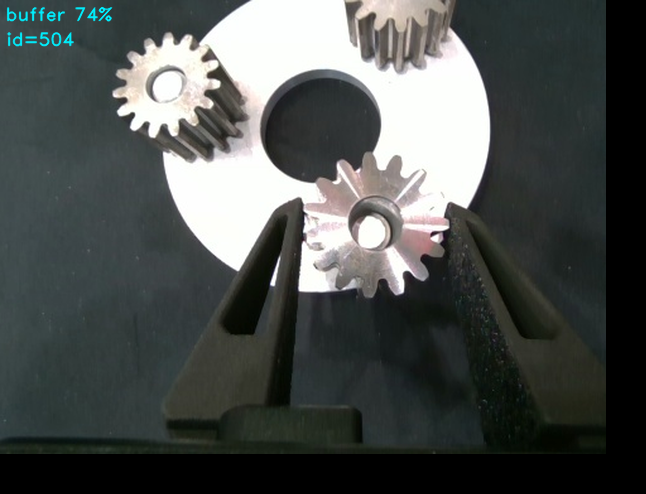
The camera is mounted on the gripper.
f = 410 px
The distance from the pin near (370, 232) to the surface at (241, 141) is 0.077 metres.
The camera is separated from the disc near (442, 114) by 0.162 metres.
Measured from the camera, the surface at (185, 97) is 0.150 metres away.
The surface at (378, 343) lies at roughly 0.161 metres from the camera.
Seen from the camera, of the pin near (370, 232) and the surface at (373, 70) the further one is the surface at (373, 70).
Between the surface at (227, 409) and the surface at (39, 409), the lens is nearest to the surface at (227, 409).
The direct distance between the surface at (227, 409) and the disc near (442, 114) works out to 0.140 metres.
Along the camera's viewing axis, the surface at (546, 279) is 0.155 metres out.
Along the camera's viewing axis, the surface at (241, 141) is 0.174 metres out.
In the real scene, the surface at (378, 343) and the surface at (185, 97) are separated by 0.118 metres, point to point.
